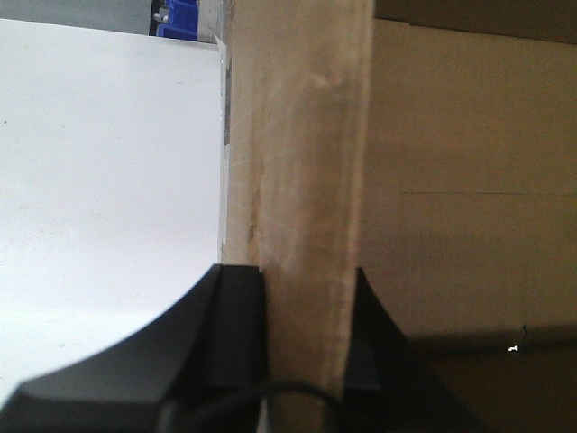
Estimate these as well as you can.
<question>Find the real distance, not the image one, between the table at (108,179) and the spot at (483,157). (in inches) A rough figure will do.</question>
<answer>It comes to 17 inches.</answer>
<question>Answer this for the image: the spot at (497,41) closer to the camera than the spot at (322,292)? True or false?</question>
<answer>false</answer>
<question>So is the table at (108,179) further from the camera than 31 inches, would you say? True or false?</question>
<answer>false</answer>
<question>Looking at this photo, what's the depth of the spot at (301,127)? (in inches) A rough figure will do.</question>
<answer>Close to 3 inches.</answer>
